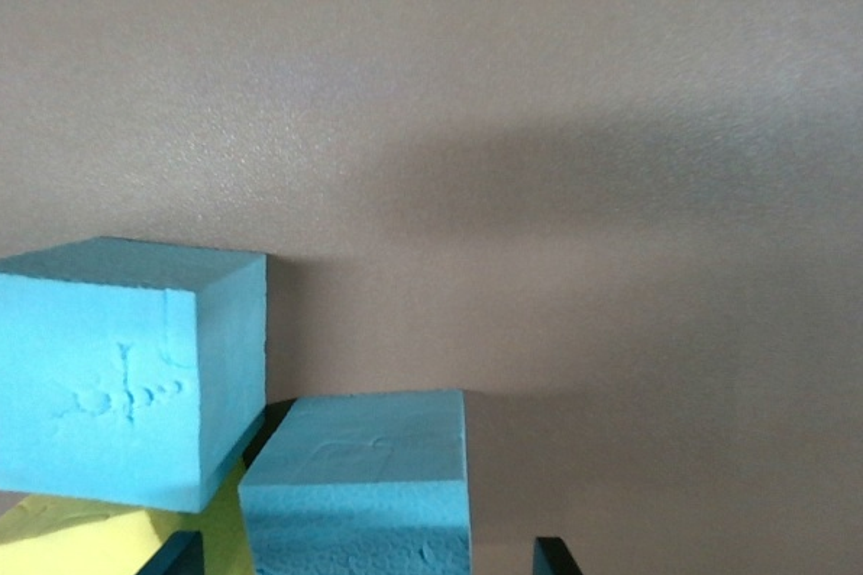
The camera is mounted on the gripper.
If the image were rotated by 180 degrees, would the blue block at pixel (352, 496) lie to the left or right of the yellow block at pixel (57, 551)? Left
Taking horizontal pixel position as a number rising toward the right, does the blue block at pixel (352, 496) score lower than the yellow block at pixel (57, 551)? No
